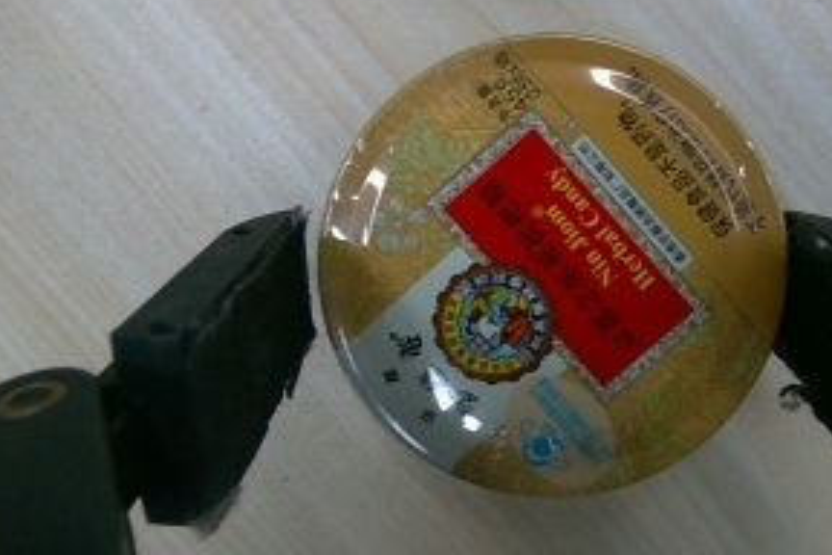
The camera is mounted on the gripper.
open gripper how much for the round gold candy tin @ column 556, row 241? Tell me briefly.
Around 2.3 inches, I'd say.
How far away does the round gold candy tin @ column 556, row 241 sit from the point where this was shot? Answer in a sentence.
I'd say 3.5 inches.
